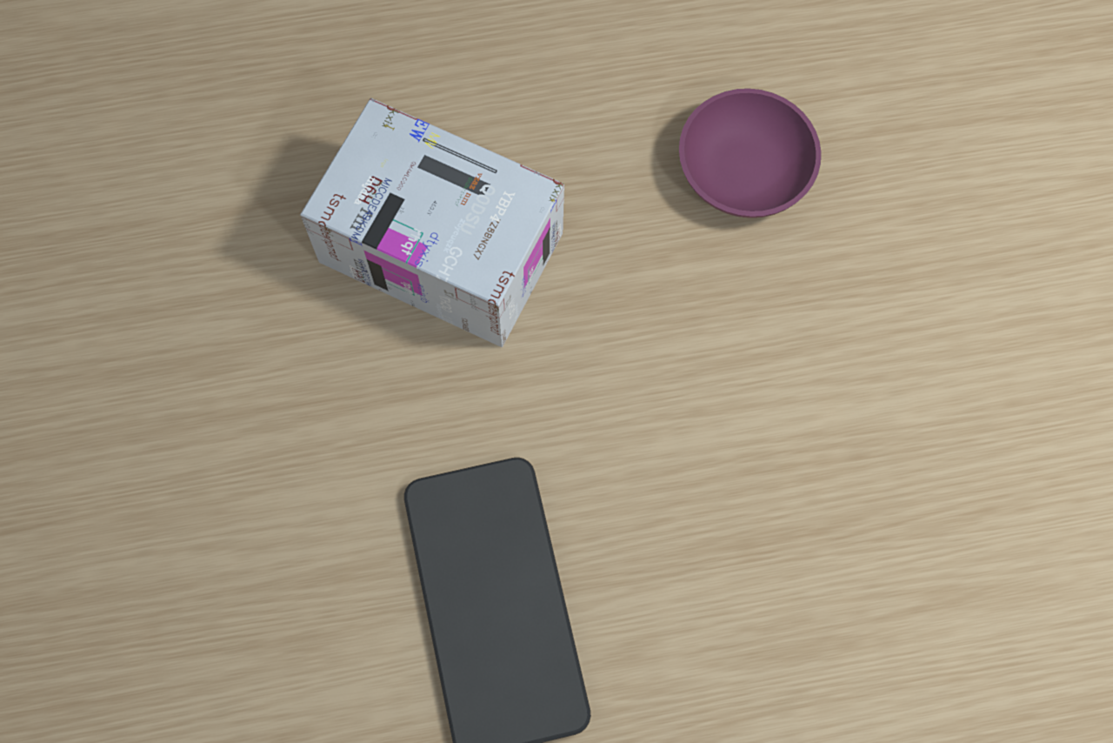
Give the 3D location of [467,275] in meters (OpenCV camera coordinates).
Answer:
(-0.046, -0.050, 0.709)

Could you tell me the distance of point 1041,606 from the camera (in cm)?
72.3

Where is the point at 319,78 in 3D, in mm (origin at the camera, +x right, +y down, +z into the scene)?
(-143, -177, 820)

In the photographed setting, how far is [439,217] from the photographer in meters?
0.719

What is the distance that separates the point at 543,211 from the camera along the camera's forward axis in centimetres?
72.1

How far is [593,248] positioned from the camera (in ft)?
2.580

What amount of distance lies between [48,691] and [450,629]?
21.1 centimetres

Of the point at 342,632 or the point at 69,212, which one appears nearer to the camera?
the point at 342,632

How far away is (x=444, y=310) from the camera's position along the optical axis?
75.3cm

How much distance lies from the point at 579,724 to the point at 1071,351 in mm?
347

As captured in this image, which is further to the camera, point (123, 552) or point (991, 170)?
point (991, 170)

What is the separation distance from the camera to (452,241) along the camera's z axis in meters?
0.715

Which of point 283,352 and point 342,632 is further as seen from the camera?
point 283,352

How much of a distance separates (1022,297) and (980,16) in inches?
7.35

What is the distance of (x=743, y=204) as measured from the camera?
2.592ft

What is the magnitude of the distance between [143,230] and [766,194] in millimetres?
363

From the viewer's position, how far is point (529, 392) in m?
0.758
